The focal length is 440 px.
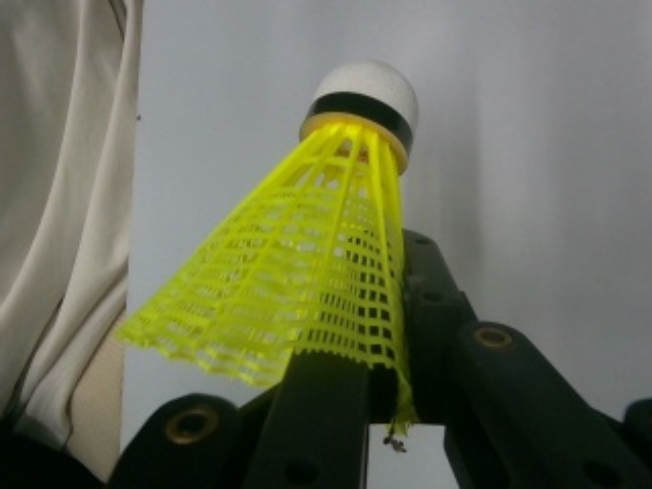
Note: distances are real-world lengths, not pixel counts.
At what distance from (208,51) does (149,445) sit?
0.188 meters

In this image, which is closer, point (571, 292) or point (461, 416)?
point (461, 416)

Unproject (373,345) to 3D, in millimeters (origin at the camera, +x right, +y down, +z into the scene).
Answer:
(8, 16, 71)

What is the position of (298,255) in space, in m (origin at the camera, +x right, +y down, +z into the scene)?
(-0.005, 0.002, 0.075)

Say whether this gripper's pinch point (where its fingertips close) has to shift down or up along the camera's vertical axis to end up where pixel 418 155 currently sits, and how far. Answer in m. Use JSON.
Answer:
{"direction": "up", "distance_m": 0.042}

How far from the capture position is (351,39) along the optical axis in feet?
0.614

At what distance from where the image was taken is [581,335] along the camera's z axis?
0.156 metres

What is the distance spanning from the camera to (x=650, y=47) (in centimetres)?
16.0

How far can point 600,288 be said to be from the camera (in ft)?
0.511

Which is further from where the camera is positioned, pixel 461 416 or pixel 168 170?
pixel 168 170

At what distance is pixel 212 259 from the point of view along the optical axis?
76 millimetres

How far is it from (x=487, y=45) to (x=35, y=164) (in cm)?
22.1

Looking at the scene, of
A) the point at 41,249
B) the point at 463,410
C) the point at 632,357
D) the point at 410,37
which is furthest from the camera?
the point at 41,249

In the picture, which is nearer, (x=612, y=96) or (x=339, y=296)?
(x=339, y=296)

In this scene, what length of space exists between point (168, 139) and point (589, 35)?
7.07 inches

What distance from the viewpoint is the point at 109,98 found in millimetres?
242

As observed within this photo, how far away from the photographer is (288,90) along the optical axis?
0.628 feet

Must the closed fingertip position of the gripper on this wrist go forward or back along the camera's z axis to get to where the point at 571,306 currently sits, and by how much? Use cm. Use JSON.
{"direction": "forward", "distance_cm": 4.5}

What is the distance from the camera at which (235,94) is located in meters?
0.197

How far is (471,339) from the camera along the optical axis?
6.9 centimetres

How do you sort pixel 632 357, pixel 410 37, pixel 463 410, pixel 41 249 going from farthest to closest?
pixel 41 249, pixel 410 37, pixel 632 357, pixel 463 410

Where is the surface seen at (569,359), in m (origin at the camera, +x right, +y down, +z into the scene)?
(0.088, 0.042, 0.156)

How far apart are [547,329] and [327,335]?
0.120 metres

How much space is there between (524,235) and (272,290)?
123 mm

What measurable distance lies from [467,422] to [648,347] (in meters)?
0.126

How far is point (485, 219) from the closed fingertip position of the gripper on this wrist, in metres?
0.075

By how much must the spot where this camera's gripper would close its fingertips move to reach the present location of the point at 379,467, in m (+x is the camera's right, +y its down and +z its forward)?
(0.007, 0.078, 0.055)
